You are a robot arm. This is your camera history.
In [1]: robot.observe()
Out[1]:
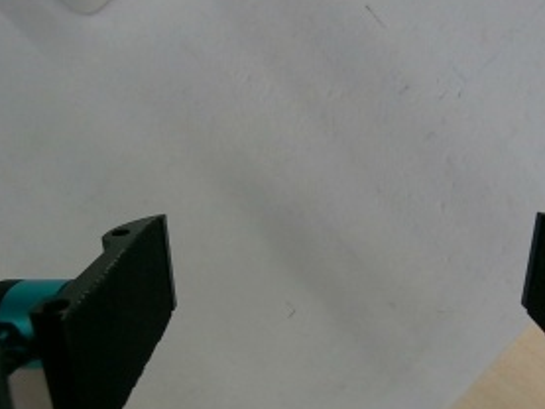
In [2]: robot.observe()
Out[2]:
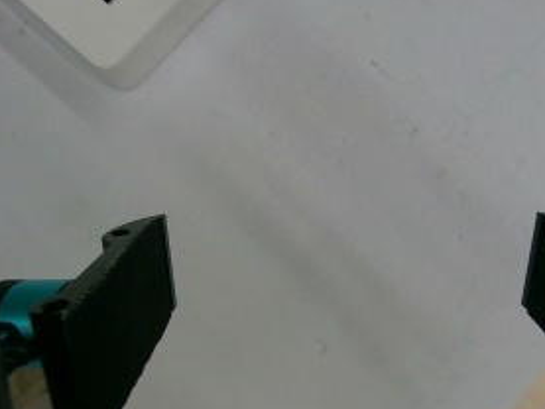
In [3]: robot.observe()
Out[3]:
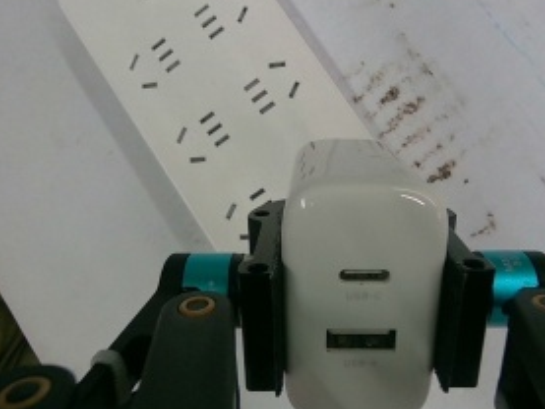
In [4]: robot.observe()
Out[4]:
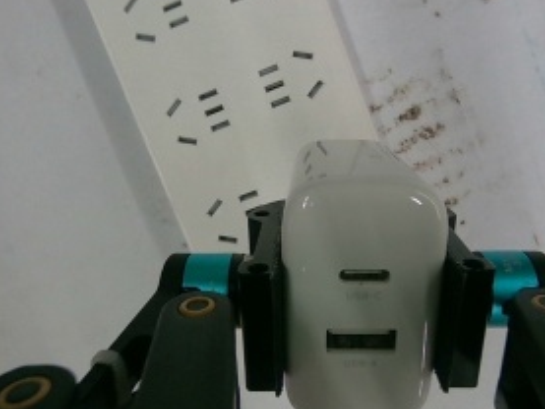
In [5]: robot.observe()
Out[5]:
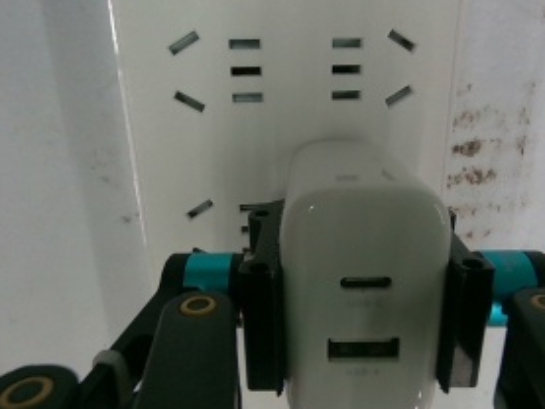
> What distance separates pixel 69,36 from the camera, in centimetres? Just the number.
12.6
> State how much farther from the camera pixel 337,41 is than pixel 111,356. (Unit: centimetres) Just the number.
3.6
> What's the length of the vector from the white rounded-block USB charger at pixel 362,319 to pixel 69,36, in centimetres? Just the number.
11.3
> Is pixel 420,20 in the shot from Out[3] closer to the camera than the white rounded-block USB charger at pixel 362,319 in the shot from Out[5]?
no
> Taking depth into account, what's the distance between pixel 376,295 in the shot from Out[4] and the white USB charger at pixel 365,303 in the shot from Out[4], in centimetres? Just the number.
0.3
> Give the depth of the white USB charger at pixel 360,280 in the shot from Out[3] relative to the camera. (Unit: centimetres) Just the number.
8.1
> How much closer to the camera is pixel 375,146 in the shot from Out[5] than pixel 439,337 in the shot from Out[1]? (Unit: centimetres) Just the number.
11.2
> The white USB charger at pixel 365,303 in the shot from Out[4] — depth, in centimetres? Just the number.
8.2
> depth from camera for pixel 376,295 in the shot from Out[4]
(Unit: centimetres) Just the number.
8.1
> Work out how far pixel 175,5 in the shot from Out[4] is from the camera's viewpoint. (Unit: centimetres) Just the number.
16.5
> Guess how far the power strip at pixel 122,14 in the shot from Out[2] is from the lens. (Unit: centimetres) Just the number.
21.0
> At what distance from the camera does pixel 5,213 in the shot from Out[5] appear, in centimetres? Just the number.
14.2
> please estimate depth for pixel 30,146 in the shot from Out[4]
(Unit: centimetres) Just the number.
20.6
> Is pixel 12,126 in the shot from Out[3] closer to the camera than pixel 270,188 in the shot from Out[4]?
no
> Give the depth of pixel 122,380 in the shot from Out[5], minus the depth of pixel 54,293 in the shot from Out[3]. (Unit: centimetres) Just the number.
-17.7
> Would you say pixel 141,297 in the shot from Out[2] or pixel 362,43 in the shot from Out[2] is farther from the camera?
pixel 362,43 in the shot from Out[2]
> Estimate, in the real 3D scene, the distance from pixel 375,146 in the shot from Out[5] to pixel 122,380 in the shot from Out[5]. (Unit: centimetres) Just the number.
8.0
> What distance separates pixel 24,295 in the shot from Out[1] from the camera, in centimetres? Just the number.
7.6
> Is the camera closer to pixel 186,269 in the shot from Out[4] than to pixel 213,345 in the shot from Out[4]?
no
